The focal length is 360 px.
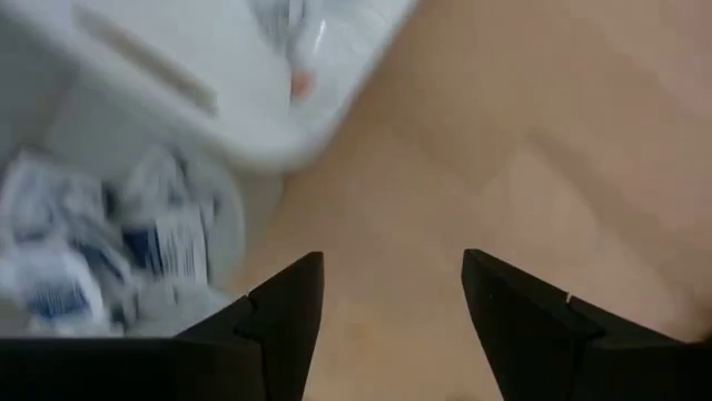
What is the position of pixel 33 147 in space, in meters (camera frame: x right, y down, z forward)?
(-0.179, -0.030, 0.197)

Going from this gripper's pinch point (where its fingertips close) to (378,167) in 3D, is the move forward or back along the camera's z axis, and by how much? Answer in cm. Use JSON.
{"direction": "forward", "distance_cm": 7.8}

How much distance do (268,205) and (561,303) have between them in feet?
0.511

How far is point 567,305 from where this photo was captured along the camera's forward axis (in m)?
0.068

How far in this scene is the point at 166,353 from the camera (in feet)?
0.113

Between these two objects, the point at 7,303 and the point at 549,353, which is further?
the point at 7,303

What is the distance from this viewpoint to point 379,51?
172 millimetres

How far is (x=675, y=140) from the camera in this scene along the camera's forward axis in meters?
0.171

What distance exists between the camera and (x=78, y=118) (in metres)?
0.192

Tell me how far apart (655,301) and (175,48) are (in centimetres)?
28.5

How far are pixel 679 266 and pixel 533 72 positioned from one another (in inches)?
5.07

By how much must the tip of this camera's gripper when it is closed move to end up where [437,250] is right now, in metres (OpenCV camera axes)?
(0.033, 0.007, 0.086)

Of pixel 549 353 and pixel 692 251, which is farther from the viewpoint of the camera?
pixel 692 251

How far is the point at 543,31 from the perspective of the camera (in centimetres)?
16.4

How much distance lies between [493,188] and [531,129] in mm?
34

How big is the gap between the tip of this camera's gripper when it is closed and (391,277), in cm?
9.6

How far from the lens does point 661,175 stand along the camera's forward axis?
176 millimetres

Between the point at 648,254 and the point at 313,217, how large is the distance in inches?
6.99

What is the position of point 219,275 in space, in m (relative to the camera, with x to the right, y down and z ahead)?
(-0.080, 0.042, 0.208)

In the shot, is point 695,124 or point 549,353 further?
point 695,124

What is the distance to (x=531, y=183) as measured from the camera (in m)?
0.182

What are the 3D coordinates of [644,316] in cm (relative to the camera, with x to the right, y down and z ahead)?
(15.8, 6.3, 19.6)

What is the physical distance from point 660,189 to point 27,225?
0.339m

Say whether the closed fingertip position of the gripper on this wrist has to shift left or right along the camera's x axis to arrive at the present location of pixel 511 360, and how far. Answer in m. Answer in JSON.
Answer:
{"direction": "right", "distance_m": 0.023}

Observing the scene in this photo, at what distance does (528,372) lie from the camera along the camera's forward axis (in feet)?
0.234
